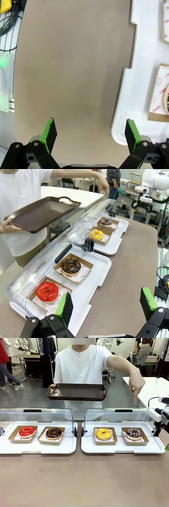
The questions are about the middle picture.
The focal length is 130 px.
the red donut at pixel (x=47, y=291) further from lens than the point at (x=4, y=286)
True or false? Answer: False
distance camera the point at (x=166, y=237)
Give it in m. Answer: 2.273 m
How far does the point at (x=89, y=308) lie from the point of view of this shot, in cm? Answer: 44.7 cm
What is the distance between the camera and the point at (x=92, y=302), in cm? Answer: 49.4 cm
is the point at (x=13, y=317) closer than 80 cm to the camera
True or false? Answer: True
